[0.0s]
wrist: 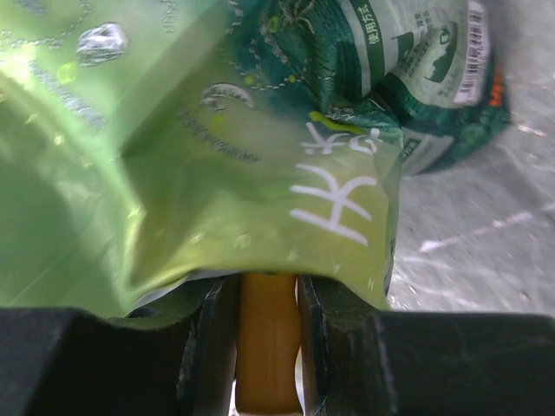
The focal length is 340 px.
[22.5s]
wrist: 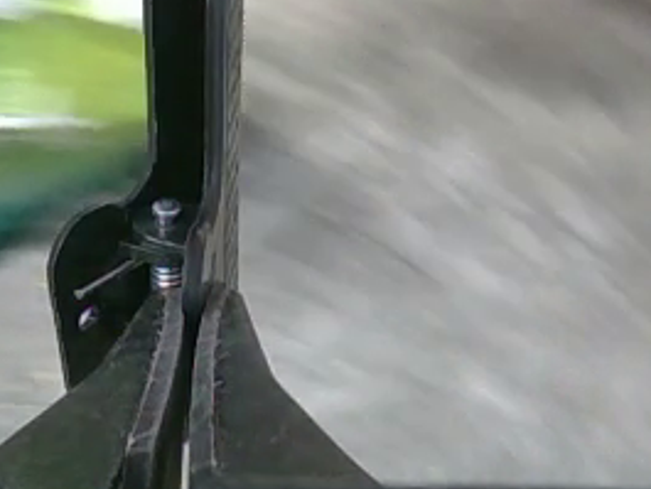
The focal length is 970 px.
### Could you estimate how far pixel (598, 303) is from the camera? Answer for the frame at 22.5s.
From where the picture was taken, pixel (598, 303) is about 39.7 cm away.

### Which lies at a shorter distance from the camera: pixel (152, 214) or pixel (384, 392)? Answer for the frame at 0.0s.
Measured from the camera, the closer of pixel (152, 214) and pixel (384, 392) is pixel (384, 392).

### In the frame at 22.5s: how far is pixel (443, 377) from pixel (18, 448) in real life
In the real scene, pixel (18, 448) and pixel (443, 377) are separated by 32.9 cm, point to point.

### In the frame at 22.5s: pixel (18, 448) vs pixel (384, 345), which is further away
Of pixel (18, 448) and pixel (384, 345), the one farther from the camera is pixel (384, 345).

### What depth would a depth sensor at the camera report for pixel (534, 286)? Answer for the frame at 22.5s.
Measured from the camera, pixel (534, 286) is 39.8 cm away.

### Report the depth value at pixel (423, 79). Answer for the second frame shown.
The distance from the camera to pixel (423, 79) is 39.9 cm.

